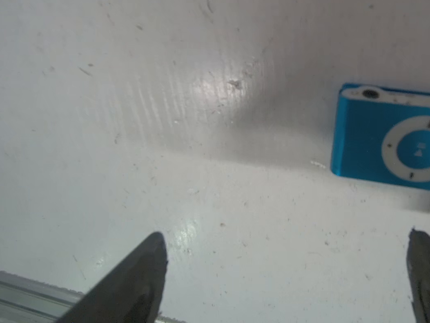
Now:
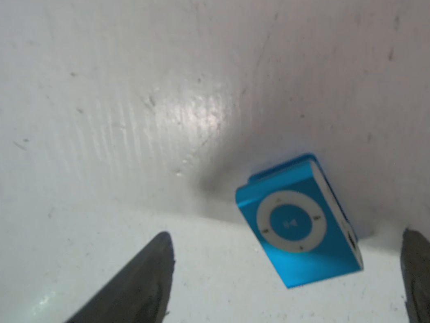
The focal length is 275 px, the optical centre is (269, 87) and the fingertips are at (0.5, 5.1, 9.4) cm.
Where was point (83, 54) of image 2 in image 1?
out of view
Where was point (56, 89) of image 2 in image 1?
[115, 6]
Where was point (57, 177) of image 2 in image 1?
[122, 100]
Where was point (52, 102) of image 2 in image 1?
[112, 20]
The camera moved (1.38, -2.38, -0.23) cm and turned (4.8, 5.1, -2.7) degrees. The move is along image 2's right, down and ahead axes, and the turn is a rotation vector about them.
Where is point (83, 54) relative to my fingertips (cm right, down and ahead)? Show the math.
Same point in image 1: out of view, so can't triangulate
Estimated depth ≈ 9.6 cm
Right of the camera = (x - centre x) · depth / focal length = (83 - 269) · 9.6 / 275 = -6.5 cm
Down from the camera = (y - centre y) · depth / focal length = (54 - 87) · 9.6 / 275 = -1.2 cm
Offset = (right, down, depth) - fingertips = (-6.5, -1.2, 9.6) - (0.5, 5.1, 9.4) = (-7.0, -6.3, 0.2) cm
Between the fingers? no
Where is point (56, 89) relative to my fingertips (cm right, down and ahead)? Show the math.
Same point in image 1: (115, 6)
Lens distortion: small
With the camera's turn undone = (115, 6) rotated by (-4.8, -5.1, 2.7) degrees = (89, 19)
Disparity in y = 19 - 89 = -70 px
Pixels from centre = 19 - 87 = -68 px
Depth = (focal length · move down - pixels from centre · move ahead) / disparity = (275 · (-2.38) - (-68) · (-0.23)) / (-70) = (-654.5 - 15.64) / (-70) = -670.14 / (-70) = 9.6 cm
Right of the camera = (x - centre x) · depth / focal length = (56 - 269) · 9.6 / 275 = -7.4 cm
Down from the camera = (y - centre y) · depth / focal length = (89 - 87) · 9.6 / 275 = 0.1 cm
Offset = (right, down, depth) - fingertips = (-7.4, 0.1, 9.6) - (0.5, 5.1, 9.4) = (-7.9, -5.0, 0.2) cm
Between the fingers? no
